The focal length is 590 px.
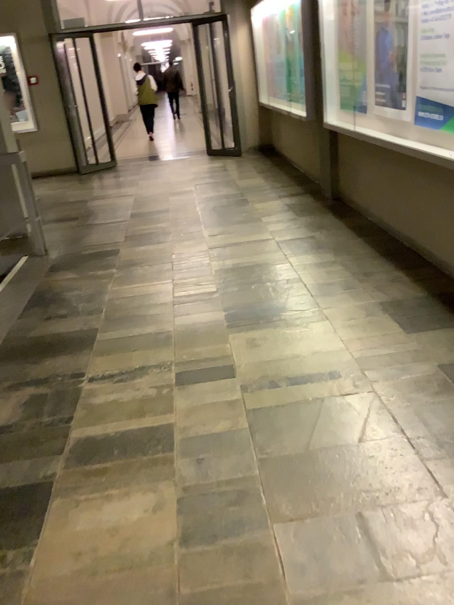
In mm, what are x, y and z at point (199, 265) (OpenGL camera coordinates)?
(-212, 282, -4482)

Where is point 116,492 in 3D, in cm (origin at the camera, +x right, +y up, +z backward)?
(-40, -69, -211)

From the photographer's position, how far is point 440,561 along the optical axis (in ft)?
5.46

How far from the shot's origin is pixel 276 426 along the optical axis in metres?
2.40

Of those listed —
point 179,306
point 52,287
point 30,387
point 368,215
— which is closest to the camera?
point 30,387

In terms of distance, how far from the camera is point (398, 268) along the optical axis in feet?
13.2

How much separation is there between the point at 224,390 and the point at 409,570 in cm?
124

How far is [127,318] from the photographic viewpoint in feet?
12.0

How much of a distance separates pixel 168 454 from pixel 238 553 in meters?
0.61

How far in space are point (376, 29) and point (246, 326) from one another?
8.42ft

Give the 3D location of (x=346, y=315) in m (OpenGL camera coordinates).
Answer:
(0.68, -0.07, -3.34)

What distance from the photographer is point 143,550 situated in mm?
1827

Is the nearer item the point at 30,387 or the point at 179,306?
the point at 30,387

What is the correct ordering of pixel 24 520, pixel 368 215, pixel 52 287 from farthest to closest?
pixel 368 215
pixel 52 287
pixel 24 520

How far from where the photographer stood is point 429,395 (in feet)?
8.12

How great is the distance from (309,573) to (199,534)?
382mm

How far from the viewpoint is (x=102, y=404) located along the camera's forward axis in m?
2.72

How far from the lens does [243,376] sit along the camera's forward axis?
111 inches

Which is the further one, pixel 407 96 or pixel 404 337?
pixel 407 96

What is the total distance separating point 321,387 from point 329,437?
0.38 metres

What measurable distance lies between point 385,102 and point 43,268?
2.99m

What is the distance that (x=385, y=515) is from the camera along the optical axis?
1862mm
